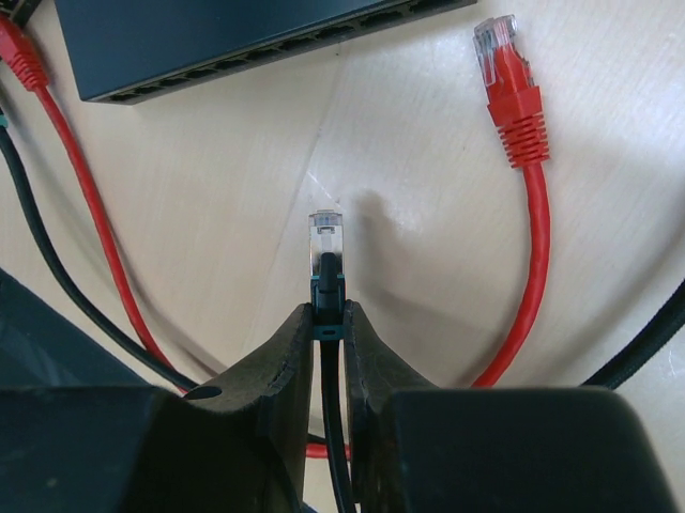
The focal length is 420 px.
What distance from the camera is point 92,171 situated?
0.694 feet

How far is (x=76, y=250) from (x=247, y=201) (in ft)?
0.395

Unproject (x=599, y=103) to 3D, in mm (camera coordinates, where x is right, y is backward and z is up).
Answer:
(76, -124, 46)

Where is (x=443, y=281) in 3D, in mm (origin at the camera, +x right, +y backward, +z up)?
(36, -156, -8)

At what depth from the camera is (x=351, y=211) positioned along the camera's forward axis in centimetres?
16.3

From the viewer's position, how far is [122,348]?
0.236m

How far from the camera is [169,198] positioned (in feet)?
0.645

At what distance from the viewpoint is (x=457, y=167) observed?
0.144 m

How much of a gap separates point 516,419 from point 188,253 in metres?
0.190

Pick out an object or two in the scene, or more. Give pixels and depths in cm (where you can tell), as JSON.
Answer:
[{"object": "black cable", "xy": [331, 417]}, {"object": "nearby switch", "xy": [246, 37], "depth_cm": 13.7}]

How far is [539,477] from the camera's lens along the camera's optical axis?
0.098 ft

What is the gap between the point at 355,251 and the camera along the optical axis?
0.546ft

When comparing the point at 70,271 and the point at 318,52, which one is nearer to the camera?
the point at 318,52

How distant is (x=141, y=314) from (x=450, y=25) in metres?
0.197

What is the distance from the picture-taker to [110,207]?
213mm

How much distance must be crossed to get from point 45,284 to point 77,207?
63 millimetres

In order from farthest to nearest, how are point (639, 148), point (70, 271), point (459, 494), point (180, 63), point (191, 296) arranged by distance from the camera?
point (70, 271) → point (191, 296) → point (180, 63) → point (639, 148) → point (459, 494)

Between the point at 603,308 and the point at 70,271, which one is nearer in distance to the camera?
the point at 603,308
